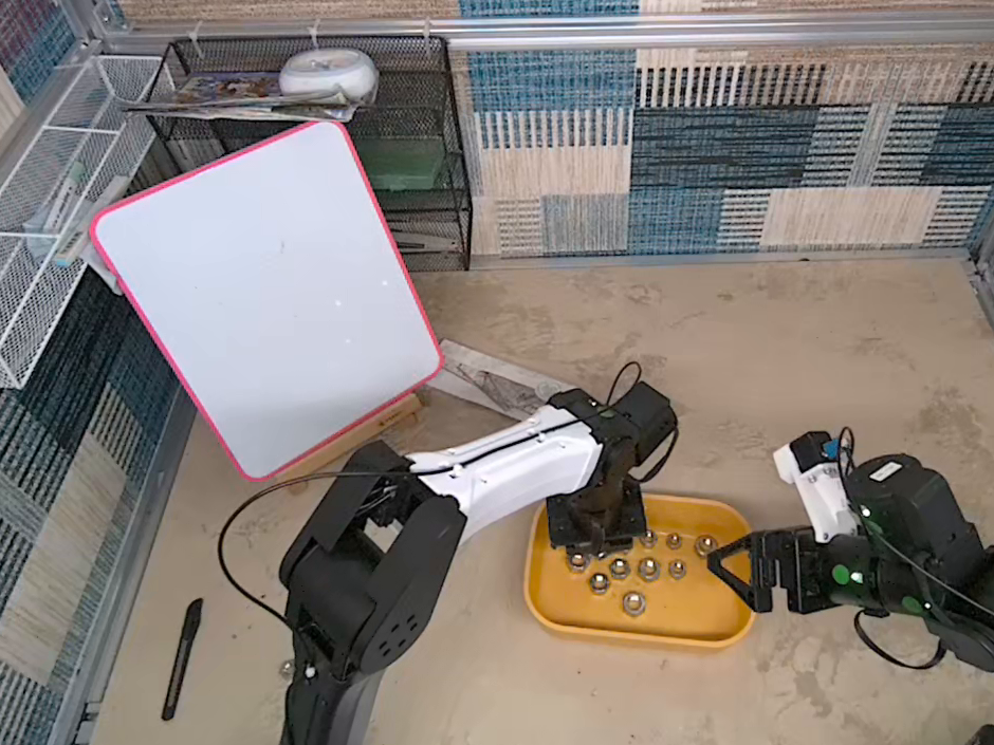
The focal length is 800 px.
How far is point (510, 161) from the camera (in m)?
1.130
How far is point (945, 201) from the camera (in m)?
1.200
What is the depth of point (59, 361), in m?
0.889
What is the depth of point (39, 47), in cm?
86.5
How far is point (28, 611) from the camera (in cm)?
82.8
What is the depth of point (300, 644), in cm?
55.6
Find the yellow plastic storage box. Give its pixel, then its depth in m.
(660, 589), 0.905 m
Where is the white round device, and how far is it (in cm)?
(349, 77), 89.5 cm
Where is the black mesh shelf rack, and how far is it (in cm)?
(216, 108), 80.7 cm
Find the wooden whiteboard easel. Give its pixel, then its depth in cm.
(411, 407), 100.7 cm
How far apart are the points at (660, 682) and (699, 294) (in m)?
0.564
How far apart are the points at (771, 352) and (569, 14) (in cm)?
52.5
